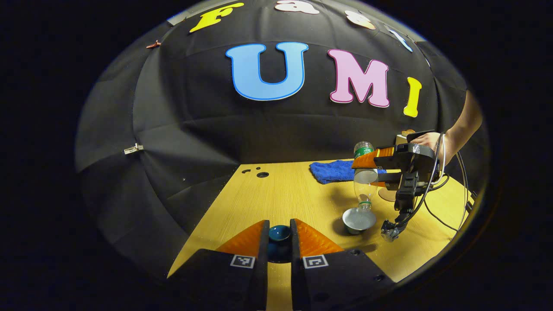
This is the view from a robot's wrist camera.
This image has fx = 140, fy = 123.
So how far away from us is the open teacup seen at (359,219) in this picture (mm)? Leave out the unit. 250
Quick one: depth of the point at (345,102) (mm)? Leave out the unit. 506
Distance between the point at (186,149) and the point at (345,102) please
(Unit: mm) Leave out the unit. 768
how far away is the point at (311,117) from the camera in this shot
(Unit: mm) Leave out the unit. 553
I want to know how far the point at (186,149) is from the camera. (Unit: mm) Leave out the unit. 554
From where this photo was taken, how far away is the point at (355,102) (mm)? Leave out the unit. 504
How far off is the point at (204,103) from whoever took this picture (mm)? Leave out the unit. 495
